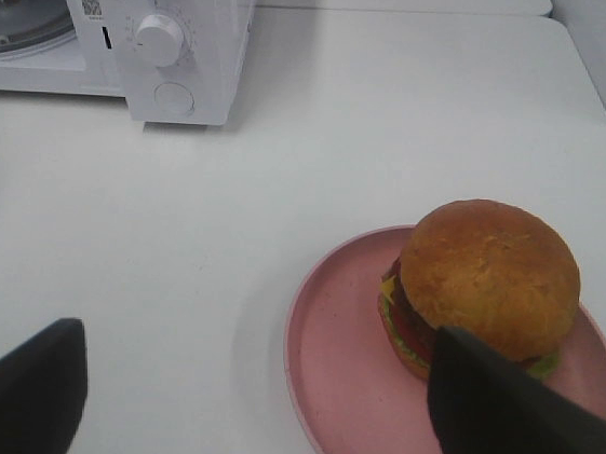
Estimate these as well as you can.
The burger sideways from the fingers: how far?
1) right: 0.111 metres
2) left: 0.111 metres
1
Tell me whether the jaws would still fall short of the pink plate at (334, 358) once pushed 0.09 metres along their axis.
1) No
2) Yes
2
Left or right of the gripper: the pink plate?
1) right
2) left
1
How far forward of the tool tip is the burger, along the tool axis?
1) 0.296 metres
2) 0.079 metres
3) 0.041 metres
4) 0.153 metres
4
